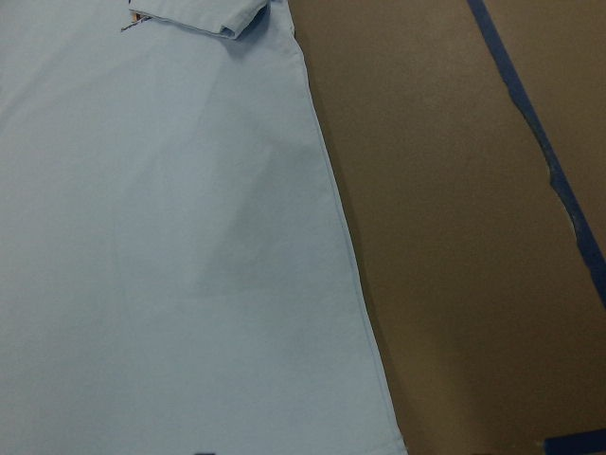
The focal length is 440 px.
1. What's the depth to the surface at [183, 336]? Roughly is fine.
32 centimetres
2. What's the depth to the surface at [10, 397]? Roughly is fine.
36 centimetres
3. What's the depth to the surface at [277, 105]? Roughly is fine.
36 centimetres
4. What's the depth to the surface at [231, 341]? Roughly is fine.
31 centimetres
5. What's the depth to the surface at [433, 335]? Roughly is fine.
27 centimetres
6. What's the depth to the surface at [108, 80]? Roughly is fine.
45 centimetres
